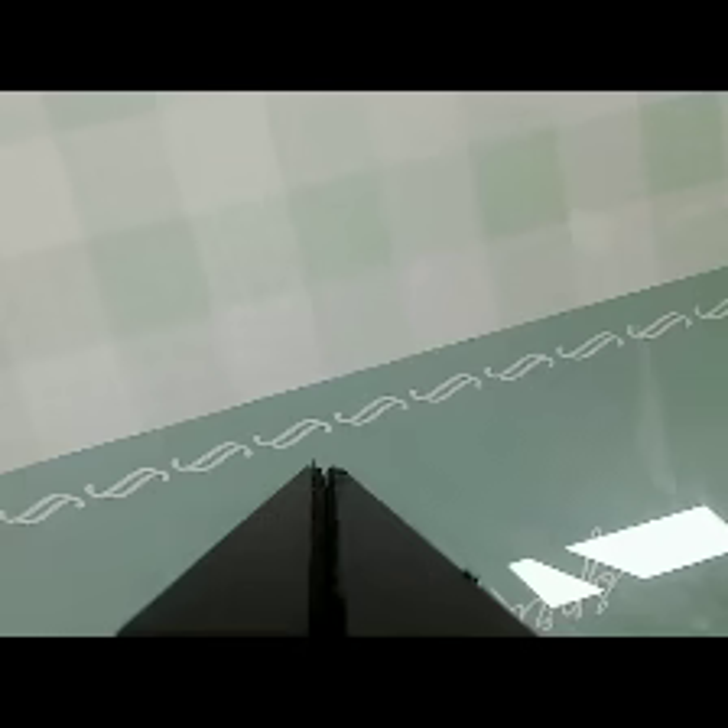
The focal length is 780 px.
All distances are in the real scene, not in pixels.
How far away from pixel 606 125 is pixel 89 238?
0.216m

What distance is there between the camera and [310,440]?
0.329 m

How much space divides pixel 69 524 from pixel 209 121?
6.62 inches

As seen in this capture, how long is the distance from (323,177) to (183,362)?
0.301ft

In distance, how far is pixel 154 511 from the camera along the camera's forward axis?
1.052 ft

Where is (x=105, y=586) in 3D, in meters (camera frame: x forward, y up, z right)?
(0.322, -0.087, -0.096)

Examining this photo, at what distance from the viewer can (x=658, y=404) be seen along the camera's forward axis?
14.26 inches

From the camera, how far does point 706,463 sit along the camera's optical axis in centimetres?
37.4

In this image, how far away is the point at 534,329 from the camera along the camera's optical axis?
0.341 meters

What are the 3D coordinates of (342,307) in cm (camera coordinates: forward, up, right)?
(32.1, 2.9, 0.1)

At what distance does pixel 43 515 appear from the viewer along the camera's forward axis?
0.311 m

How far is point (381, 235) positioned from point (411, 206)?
17mm

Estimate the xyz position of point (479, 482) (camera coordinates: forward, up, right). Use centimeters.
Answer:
(35.0, -4.8, 6.3)

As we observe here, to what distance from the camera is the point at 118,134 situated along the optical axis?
0.945 feet

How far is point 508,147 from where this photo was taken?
322mm

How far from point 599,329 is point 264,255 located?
153 mm

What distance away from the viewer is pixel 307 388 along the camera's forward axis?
325mm

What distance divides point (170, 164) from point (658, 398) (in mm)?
239
